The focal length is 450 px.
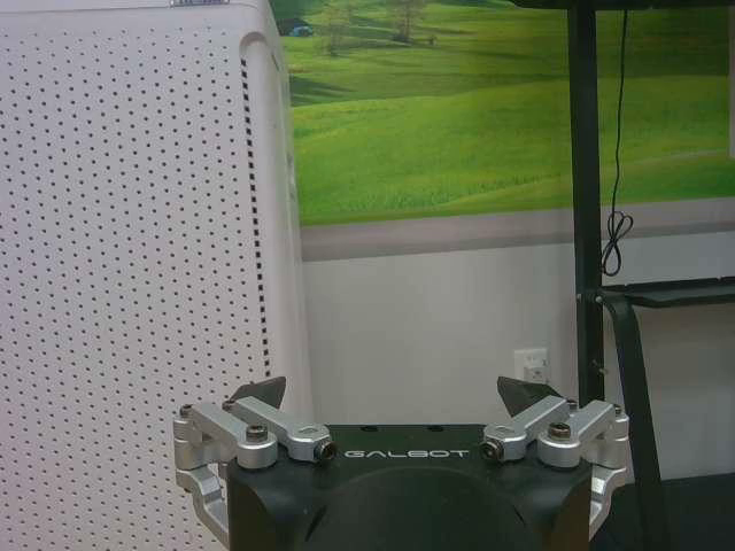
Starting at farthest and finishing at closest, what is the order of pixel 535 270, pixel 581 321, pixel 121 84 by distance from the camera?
pixel 535 270 > pixel 581 321 > pixel 121 84

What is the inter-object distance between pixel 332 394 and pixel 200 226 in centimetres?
67.3

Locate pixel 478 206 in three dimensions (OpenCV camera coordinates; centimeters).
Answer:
(26.7, -18.7, 109.2)

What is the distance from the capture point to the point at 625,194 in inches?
43.24

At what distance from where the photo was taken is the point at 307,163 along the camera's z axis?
3.520ft

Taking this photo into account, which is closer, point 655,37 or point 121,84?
point 121,84

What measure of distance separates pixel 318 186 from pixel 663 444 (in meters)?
1.096

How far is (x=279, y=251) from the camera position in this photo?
588 millimetres

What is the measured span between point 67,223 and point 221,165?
20.2 cm

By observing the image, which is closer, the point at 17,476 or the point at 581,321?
the point at 17,476

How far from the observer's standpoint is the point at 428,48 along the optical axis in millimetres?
1059

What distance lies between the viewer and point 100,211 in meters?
0.554

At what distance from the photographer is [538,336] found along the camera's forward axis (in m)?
1.123

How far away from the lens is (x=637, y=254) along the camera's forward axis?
111.3 centimetres

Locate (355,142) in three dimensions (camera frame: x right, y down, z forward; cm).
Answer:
(-2.9, -33.4, 107.3)

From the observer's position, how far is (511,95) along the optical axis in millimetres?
1072

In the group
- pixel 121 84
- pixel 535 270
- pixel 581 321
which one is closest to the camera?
pixel 121 84

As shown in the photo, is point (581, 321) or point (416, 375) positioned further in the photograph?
point (416, 375)

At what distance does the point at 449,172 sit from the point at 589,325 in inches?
18.50

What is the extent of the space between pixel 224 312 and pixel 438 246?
0.647m

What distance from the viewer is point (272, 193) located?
1.896ft

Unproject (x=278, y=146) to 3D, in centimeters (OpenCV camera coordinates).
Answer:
(-12.3, -18.9, 62.2)

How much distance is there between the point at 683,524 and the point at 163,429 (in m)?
1.067
